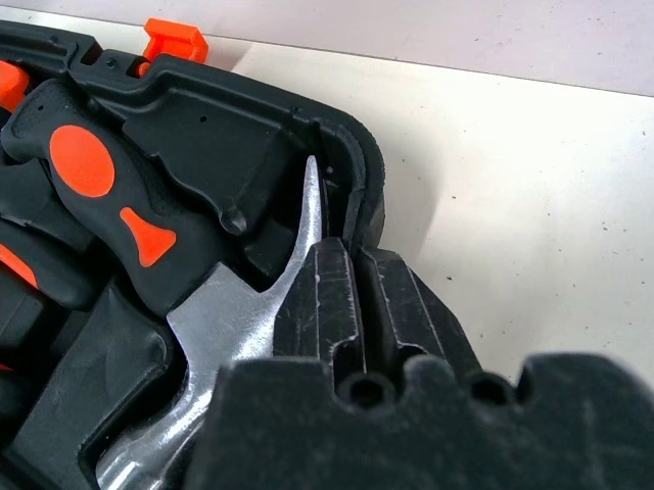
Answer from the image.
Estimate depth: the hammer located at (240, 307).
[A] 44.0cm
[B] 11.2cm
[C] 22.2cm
[B] 11.2cm
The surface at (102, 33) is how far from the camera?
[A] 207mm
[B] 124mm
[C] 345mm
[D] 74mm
[A] 207mm
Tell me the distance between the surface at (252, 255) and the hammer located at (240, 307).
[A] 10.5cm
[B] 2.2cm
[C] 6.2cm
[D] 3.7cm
[B] 2.2cm
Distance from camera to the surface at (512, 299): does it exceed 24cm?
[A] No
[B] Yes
[A] No
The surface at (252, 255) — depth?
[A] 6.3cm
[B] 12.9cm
[B] 12.9cm
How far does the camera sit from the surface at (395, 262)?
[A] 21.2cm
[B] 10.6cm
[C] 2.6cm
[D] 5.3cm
[B] 10.6cm
